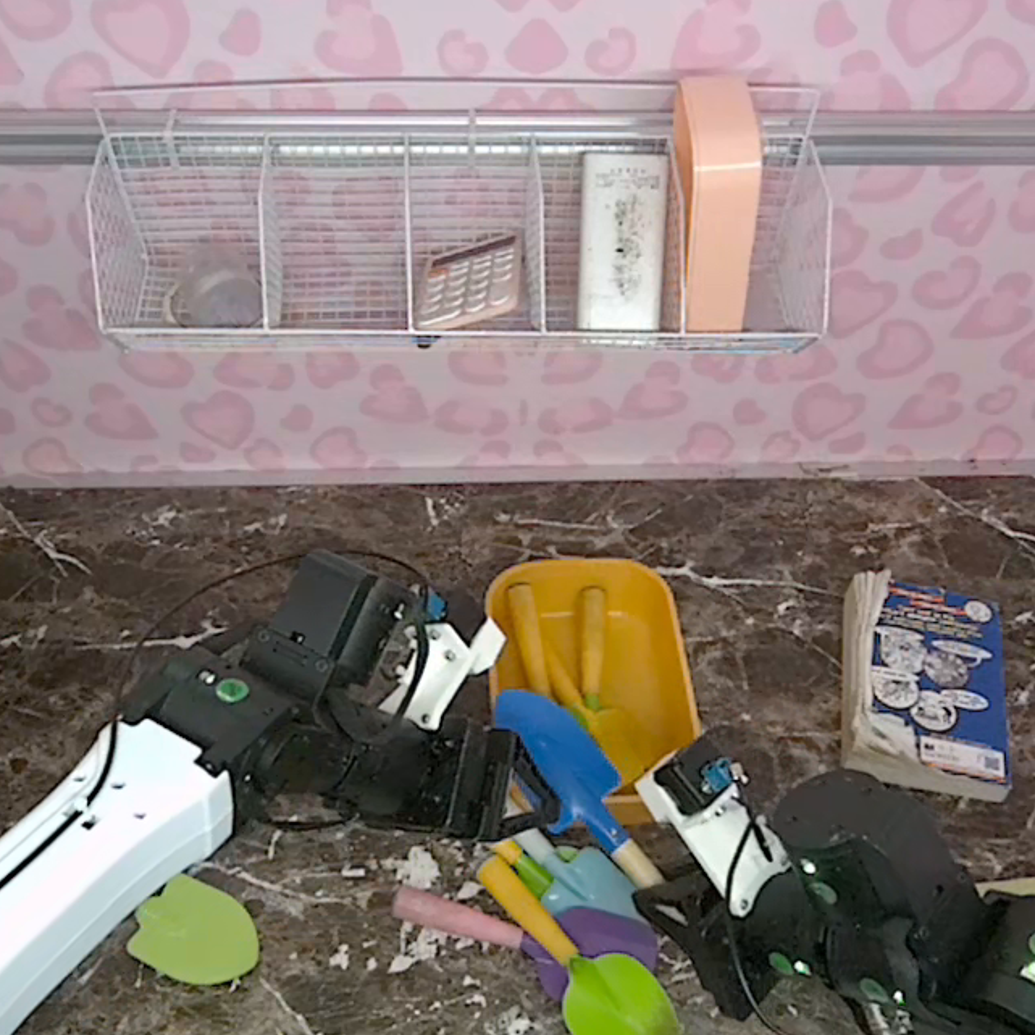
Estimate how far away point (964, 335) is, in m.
1.15
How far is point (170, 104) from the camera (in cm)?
96.3
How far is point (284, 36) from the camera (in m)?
0.94
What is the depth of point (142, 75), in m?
0.95
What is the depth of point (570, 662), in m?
1.06
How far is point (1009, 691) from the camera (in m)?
1.05
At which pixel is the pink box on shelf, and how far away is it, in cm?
(719, 155), 82.8 cm
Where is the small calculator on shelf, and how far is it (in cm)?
(480, 280), 95.5 cm
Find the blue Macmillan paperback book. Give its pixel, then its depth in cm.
(924, 672), 104.2 cm
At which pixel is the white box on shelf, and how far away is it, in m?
(624, 196), 0.937 m
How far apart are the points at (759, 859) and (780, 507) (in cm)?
59.4
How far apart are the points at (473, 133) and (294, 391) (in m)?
0.35
